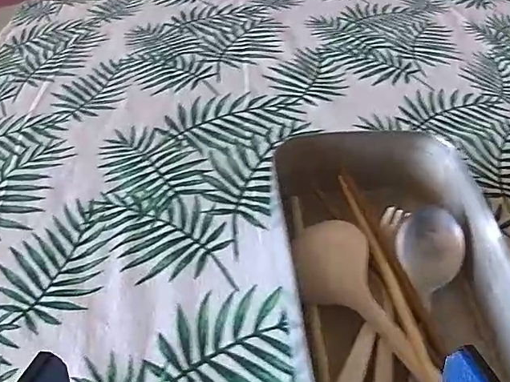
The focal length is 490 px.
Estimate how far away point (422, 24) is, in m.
0.55
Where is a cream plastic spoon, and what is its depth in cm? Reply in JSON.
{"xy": [333, 247], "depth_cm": 26.7}
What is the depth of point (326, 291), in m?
0.26
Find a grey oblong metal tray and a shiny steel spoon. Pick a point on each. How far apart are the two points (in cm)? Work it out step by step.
Grey oblong metal tray: pixel (507, 270), depth ~ 23.8 cm
Shiny steel spoon: pixel (431, 239), depth ~ 27.4 cm
Offset across the image ~ 3.5 cm
Depth offset = 27.4 - 23.8 = 3.6 cm
Distance = sqrt(offset across the image**2 + depth offset**2) = sqrt(3.5**2 + 3.6**2) = 5.0 cm
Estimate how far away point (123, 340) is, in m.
0.27
